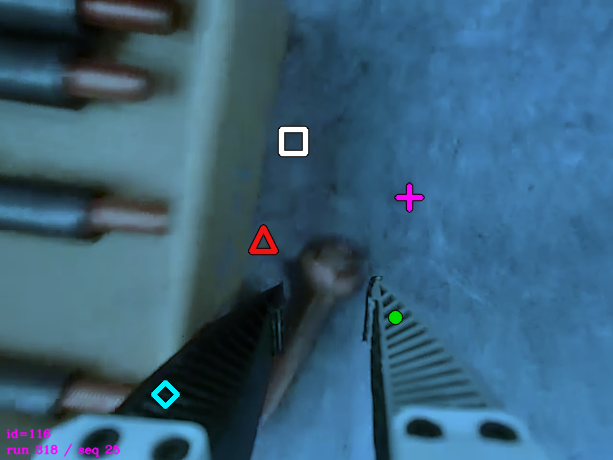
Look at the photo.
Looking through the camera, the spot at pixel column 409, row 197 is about 4.4in away.
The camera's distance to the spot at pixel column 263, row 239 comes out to 4.8in.
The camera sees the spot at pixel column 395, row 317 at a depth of 4.2in.
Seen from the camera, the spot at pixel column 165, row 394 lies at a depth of 3.4in.
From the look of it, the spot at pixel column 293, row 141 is 4.3in from the camera.
